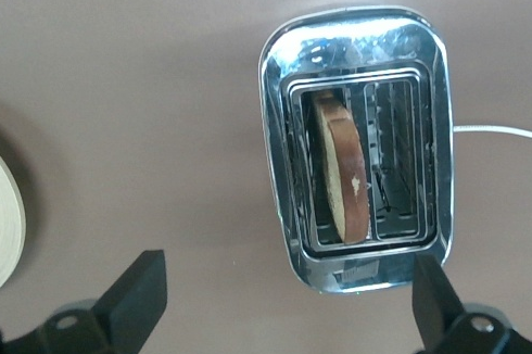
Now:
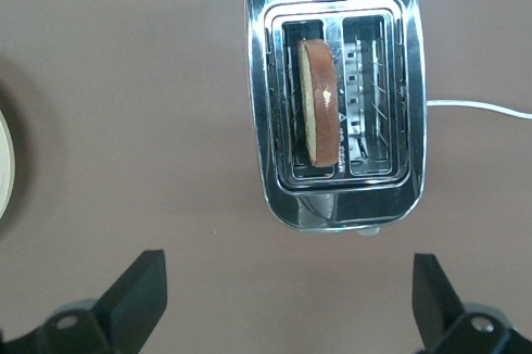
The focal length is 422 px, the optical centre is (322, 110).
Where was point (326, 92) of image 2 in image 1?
[354, 180]
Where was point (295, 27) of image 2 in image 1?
[314, 92]
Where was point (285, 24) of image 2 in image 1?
[303, 92]
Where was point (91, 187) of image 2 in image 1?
[105, 226]
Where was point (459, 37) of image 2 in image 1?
[479, 61]
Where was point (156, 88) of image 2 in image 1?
[164, 127]
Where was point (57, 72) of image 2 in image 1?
[58, 114]
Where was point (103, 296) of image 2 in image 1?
on the gripper
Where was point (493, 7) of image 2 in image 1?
[514, 28]
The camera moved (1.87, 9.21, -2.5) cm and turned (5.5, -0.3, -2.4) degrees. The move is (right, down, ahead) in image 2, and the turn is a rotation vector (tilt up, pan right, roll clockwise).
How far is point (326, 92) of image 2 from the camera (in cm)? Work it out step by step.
Match in image 1: (354, 180)
Lens distortion: small
Corrected for the turn = (354, 180) rotated by (-5.5, 0.3, 2.4) degrees = (353, 224)
Disparity in y = 224 - 92 = 132 px
Pixels from centre = 224 - 110 = 114 px
Depth = (focal length * move down - pixels from centre * move ahead) / disparity = (422 * 9.21 - 114 * (-2.5)) / 132 = (3886.62 - (-285)) / 132 = 4171.62 / 132 = 31.6 cm
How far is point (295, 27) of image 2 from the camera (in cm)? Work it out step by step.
Match in image 1: (314, 92)
Lens distortion: small
Corrected for the turn = (314, 92) rotated by (-5.5, 0.3, 2.4) degrees = (316, 132)
Disparity in y = 132 - 27 = 105 px
Pixels from centre = 132 - 110 = 22 px
Depth = (focal length * move down - pixels from centre * move ahead) / disparity = (422 * 9.21 - 22 * (-2.5)) / 105 = (3886.62 - (-55)) / 105 = 3941.62 / 105 = 37.5 cm
